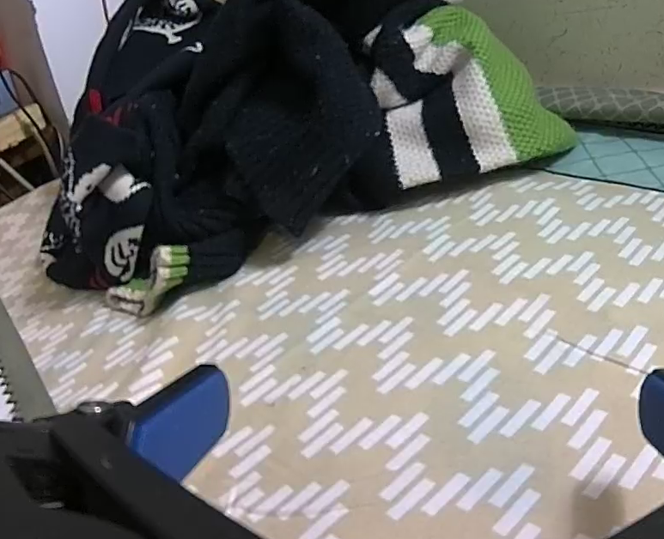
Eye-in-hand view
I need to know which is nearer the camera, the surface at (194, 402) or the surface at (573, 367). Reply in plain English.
Pretty sure it's the surface at (194, 402).
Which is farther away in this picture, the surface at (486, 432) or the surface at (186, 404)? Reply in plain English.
The surface at (486, 432) is further away.
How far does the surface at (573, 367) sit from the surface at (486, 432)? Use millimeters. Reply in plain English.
My estimate is 36 mm.
